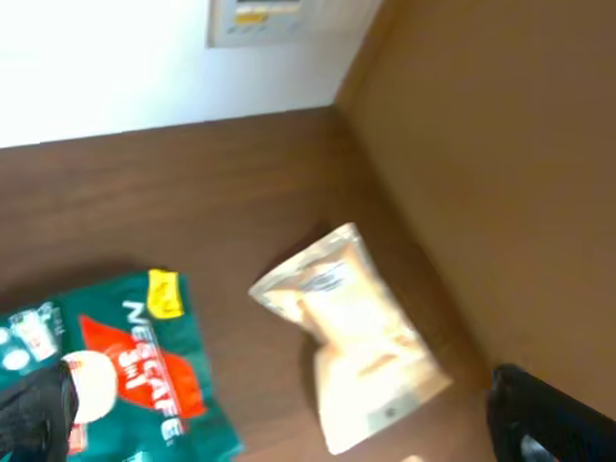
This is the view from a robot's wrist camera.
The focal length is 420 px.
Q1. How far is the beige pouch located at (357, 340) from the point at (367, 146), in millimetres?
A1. around 324mm

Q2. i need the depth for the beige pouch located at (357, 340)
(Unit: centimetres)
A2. around 48.3cm

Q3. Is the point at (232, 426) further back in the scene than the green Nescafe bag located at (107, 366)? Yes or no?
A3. yes

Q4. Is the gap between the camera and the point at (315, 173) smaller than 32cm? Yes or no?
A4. no

